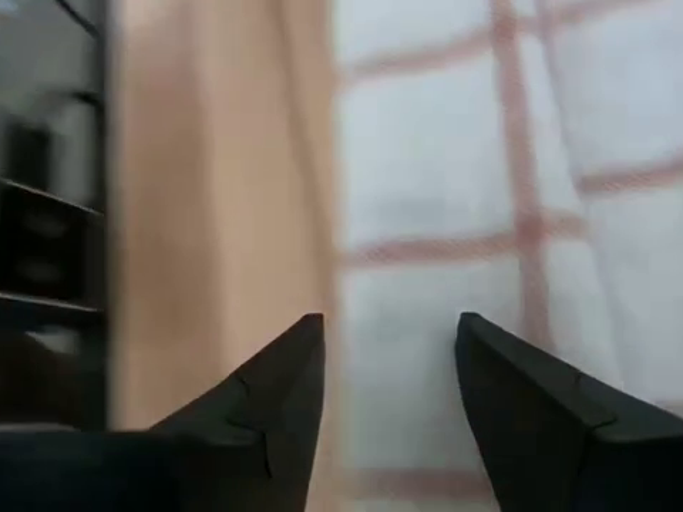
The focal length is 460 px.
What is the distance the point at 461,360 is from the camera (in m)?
0.10

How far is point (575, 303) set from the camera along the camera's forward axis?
113 millimetres

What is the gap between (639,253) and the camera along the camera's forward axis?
4.40 inches

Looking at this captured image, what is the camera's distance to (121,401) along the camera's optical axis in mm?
169

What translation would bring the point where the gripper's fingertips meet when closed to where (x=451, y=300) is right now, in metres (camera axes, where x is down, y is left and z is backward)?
(-0.006, -0.018, -0.019)

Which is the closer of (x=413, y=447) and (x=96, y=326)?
(x=413, y=447)

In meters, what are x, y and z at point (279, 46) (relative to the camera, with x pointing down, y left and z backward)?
(-0.082, 0.024, -0.180)

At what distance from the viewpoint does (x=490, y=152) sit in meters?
0.13

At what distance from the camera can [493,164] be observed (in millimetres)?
132

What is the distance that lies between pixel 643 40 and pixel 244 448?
142mm

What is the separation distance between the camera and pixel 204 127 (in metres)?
0.19

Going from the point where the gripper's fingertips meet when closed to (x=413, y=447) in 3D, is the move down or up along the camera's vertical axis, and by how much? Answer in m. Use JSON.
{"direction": "down", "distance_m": 0.033}

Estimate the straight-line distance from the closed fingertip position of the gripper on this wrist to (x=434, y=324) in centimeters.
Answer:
2.3

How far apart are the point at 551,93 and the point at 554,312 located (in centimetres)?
6.3

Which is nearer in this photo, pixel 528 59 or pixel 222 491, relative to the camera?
pixel 222 491

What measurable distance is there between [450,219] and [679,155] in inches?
2.33

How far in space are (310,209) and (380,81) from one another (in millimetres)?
50

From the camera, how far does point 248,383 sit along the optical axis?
0.229 feet

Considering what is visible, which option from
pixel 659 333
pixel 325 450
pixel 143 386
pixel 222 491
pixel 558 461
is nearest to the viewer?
pixel 222 491

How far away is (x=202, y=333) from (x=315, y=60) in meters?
0.11

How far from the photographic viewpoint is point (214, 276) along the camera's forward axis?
16.5cm

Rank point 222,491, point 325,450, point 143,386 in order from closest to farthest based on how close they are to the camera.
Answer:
1. point 222,491
2. point 325,450
3. point 143,386

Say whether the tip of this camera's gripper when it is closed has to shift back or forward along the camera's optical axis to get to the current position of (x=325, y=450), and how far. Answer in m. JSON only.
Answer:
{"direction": "forward", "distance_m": 0.024}

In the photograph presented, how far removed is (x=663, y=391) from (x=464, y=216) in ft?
0.21

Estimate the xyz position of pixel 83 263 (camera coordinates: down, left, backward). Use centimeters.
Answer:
(0.3, 9.9, -17.8)

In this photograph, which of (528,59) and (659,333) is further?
(528,59)

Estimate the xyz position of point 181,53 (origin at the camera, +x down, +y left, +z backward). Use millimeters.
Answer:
(-89, 70, -203)
